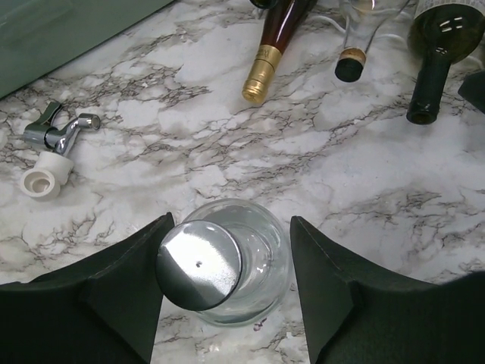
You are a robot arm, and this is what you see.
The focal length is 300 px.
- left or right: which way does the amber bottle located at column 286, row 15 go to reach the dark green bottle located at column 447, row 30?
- right
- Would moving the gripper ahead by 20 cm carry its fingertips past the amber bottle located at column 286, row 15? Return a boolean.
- false
